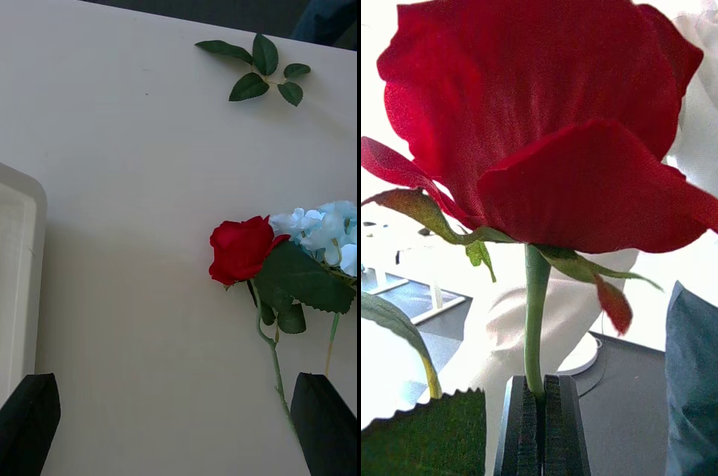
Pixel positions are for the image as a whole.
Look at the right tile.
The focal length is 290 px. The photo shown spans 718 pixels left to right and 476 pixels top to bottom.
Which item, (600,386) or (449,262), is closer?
(600,386)

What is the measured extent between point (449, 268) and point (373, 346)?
3.575 ft

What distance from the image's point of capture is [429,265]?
267.8cm

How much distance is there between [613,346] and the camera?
2062 millimetres

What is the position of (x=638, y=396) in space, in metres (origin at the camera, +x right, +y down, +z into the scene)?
(0.563, 0.859, 1.584)

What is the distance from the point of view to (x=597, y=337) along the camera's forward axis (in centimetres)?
216.6

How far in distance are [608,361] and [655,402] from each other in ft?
1.344

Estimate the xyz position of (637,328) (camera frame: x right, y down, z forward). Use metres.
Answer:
(0.704, 0.621, 2.022)

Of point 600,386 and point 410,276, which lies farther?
point 410,276

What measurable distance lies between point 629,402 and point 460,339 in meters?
1.338

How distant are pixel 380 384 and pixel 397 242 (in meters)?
1.223

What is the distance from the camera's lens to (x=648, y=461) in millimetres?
1224

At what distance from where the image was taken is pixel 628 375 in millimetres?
1750

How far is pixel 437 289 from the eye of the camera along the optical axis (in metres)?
2.721

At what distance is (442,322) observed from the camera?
259.5 cm

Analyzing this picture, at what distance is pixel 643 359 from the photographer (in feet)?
6.198

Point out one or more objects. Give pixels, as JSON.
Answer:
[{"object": "red rose", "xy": [540, 126]}]

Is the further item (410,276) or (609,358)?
(410,276)
